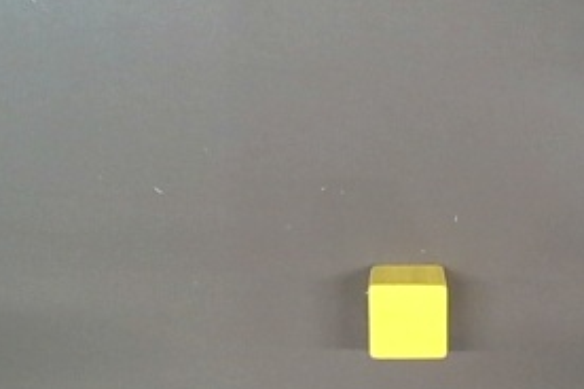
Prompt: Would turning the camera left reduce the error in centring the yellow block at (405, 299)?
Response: no

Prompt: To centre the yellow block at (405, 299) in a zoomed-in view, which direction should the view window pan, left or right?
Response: right

